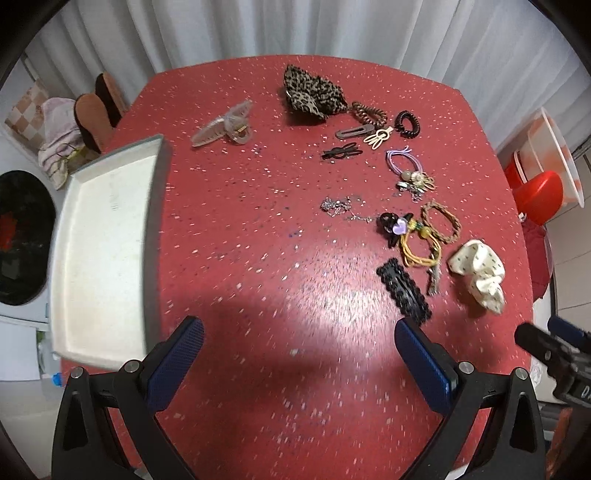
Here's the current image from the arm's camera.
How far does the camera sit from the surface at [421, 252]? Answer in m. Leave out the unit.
0.234

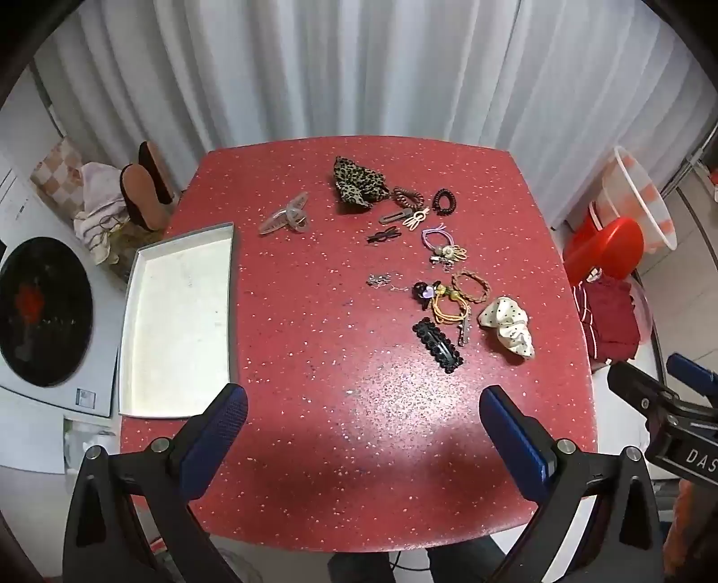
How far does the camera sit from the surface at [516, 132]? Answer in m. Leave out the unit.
0.636

